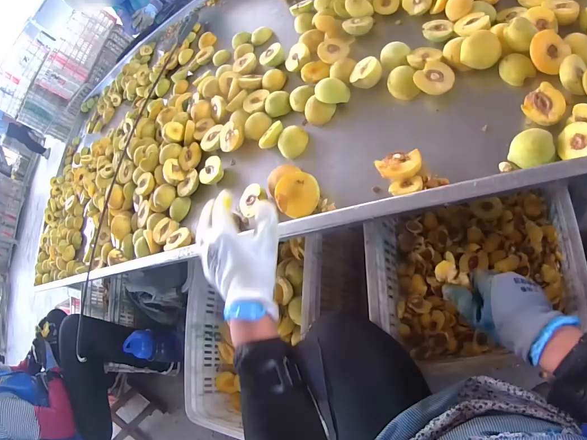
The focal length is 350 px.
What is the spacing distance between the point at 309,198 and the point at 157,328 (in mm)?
917

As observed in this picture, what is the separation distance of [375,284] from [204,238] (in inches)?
11.68

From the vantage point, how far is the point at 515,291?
1.014ft

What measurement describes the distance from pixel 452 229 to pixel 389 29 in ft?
1.407

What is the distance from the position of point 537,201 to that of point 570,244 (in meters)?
0.170

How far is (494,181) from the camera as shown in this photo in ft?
1.104

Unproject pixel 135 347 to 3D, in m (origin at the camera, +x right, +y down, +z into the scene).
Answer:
(-0.510, 0.380, 0.949)

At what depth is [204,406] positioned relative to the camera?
30.36 inches

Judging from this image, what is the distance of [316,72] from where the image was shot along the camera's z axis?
623mm

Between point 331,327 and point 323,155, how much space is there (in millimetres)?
276

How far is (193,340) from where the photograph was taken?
0.799m

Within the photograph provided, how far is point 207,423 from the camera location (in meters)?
0.708

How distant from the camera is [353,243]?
807 millimetres

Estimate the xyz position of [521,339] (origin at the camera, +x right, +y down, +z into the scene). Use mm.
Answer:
(225, 124, 281)

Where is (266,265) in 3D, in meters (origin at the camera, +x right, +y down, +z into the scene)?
(-0.031, 0.051, 0.393)

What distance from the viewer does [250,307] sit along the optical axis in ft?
1.191

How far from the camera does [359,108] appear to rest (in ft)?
1.861
